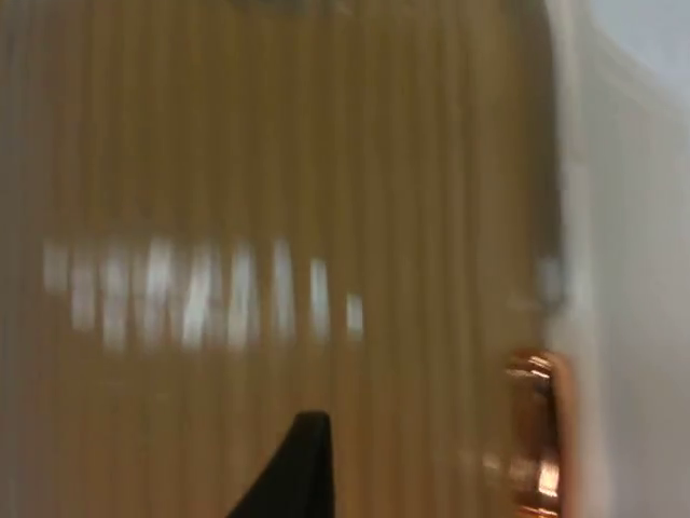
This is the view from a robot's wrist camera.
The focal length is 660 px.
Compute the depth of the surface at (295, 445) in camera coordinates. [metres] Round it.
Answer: The estimated depth of the surface at (295, 445) from the camera is 0.10 metres.
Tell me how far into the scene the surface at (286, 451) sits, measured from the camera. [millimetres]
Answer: The surface at (286, 451) has a depth from the camera of 99 millimetres.
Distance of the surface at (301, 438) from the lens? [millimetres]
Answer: The surface at (301, 438) has a depth from the camera of 104 millimetres.
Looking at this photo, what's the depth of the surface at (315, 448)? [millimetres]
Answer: The surface at (315, 448) lies at roughly 100 millimetres from the camera.
